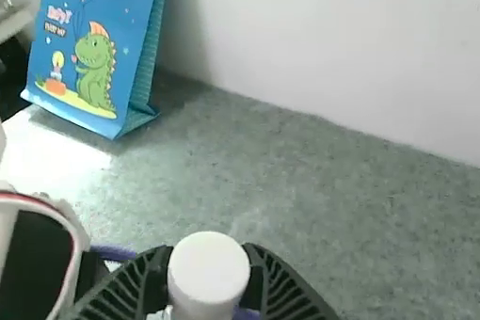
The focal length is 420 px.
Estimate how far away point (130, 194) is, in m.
0.48
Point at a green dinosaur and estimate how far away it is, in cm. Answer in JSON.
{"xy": [96, 50], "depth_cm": 57.2}
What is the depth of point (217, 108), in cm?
57.3
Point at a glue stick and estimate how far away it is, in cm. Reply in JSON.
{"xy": [209, 265], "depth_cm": 11.4}
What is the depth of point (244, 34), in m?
0.52
